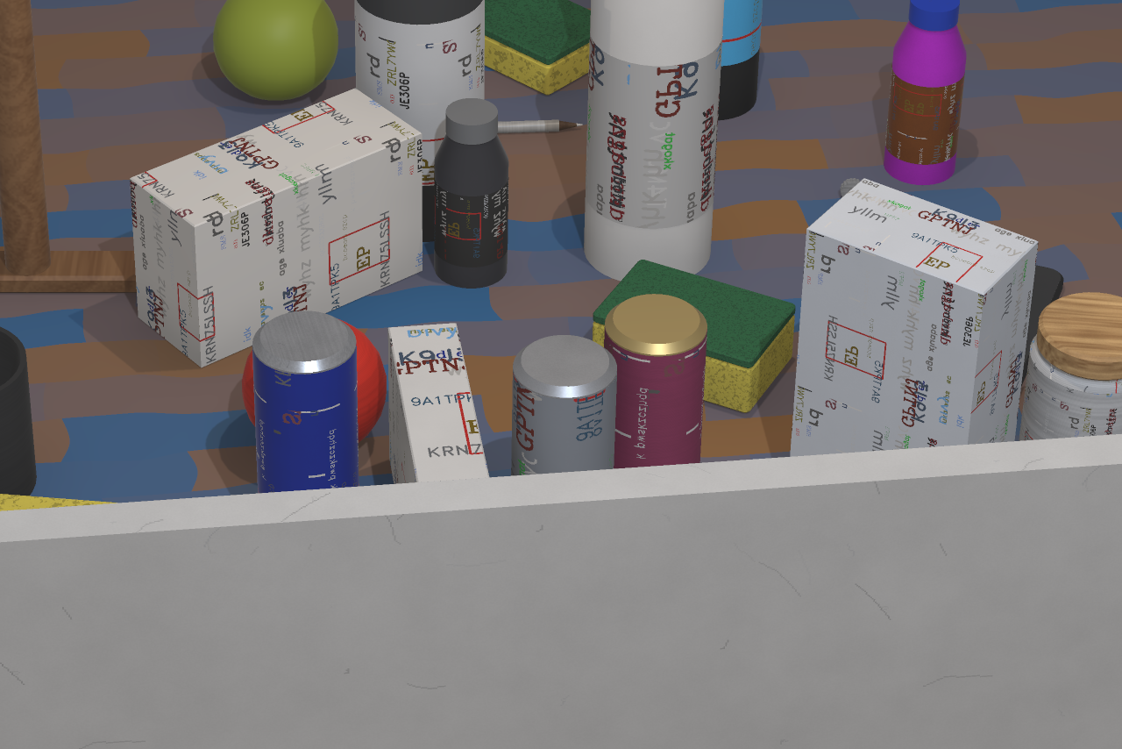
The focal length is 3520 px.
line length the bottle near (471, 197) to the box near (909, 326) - 34 cm
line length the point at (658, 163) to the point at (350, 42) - 35 cm
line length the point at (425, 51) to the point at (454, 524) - 66 cm
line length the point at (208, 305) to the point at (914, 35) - 47 cm
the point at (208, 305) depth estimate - 198 cm
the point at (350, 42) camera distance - 229 cm
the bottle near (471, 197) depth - 203 cm
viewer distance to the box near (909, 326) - 179 cm
